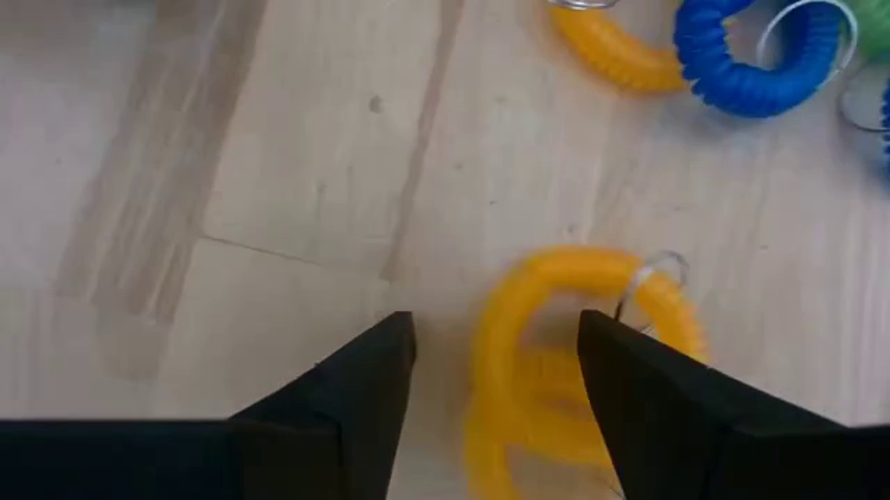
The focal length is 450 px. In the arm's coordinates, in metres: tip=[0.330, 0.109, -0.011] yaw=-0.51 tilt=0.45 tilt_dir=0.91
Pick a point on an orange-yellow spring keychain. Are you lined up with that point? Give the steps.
Orange-yellow spring keychain: pixel (523, 375)
Where the gripper would land: (490, 328)
Error right in the picture ~ 0.007 m
Error up in the picture ~ -0.011 m
Picture right, in the arm's axes = (cos(yaw), sin(yaw)) = (cos(-0.51), sin(-0.51)) = (0.873, -0.488)
Picture up, in the arm's axes = (-sin(yaw), cos(yaw)) = (0.488, 0.873)
Move = error right * picture right + error up * picture up = 0.007 * (0.873, -0.488) + (-0.011) * (0.488, 0.873) = (0.001, -0.013) m
Target = tip + move = (0.330, 0.109) + (0.001, -0.013) = (0.331, 0.096) m
Distance to move = sqrt(0.001**2 + (-0.013)**2) = 0.013 m
Lined up (within 0.02 m)? 0.013 < 0.02, so yes
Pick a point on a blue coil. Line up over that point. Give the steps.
Blue coil: pixel (755, 92)
Where the gripper would land: (490, 328)
Error right in the picture ~ 0.062 m
Error up in the picture ~ 0.057 m
Picture right, in the arm's axes = (cos(yaw), sin(yaw)) = (cos(-0.51), sin(-0.51)) = (0.873, -0.488)
Picture up, in the arm's axes = (-sin(yaw), cos(yaw)) = (0.488, 0.873)
Move = error right * picture right + error up * picture up = 0.062 * (0.873, -0.488) + 0.057 * (0.488, 0.873) = (0.082, 0.020) m
Target = tip + move = (0.330, 0.109) + (0.082, 0.020) = (0.412, 0.129) m
Distance to move = sqrt(0.082**2 + 0.020**2) = 0.084 m
Lined up already (within 0.02 m)? 0.084 >= 0.02, so no
